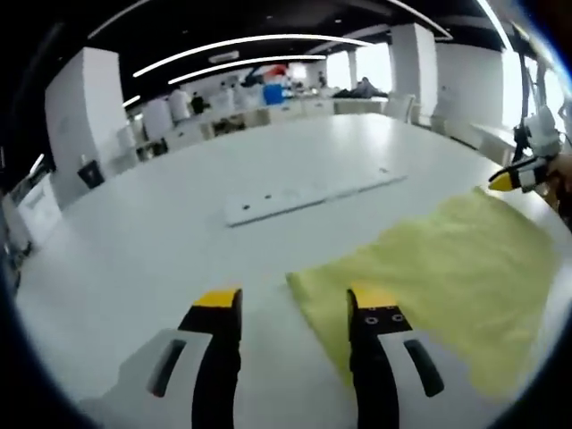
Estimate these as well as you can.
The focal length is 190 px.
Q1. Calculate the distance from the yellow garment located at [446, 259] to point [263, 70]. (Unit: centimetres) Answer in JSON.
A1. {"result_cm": 657.4}

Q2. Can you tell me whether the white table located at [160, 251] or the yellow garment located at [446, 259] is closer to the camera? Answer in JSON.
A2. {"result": "yellow garment"}

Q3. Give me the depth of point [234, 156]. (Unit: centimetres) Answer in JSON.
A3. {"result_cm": 43.1}

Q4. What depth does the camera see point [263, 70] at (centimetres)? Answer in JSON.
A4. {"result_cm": 479.2}

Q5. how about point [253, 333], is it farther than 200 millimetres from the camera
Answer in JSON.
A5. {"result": false}

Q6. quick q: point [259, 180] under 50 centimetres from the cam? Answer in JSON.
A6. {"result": true}

